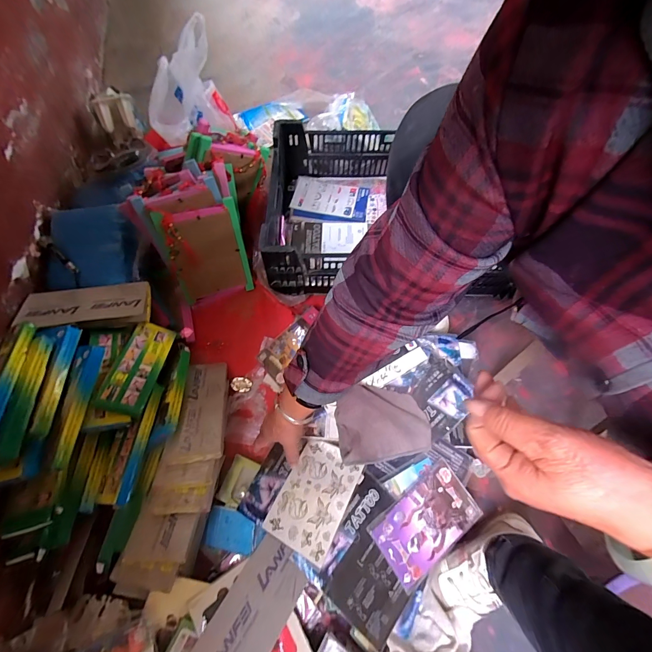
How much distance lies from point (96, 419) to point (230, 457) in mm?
236

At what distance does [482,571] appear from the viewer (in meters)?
0.478

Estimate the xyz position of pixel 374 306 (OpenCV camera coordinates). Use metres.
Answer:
(0.045, -0.020, 0.298)

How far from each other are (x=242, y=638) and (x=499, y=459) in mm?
455

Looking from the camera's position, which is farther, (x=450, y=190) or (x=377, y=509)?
(x=377, y=509)

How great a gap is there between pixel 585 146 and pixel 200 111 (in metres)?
1.026

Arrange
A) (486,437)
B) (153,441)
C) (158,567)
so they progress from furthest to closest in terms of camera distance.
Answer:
(153,441) → (158,567) → (486,437)

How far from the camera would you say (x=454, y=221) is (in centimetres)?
21.3

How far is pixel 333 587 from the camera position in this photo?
1.530ft

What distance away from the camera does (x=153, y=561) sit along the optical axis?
17.79 inches

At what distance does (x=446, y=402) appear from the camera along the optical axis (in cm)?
58.0

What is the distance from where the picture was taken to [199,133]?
603 mm

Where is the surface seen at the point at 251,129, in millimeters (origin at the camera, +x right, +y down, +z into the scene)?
(-259, -681, 1041)

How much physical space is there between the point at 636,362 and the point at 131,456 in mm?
610

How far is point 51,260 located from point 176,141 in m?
0.460

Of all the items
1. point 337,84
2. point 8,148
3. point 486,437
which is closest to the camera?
point 486,437

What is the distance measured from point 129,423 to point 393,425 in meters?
0.439

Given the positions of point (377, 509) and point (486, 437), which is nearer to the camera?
point (486, 437)

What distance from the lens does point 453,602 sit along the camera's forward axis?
48.3cm

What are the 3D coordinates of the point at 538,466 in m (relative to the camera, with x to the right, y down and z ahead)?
(0.131, 0.086, 0.206)

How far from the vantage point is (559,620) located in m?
0.333

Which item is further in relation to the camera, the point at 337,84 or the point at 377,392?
the point at 337,84

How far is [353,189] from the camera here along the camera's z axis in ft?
2.767
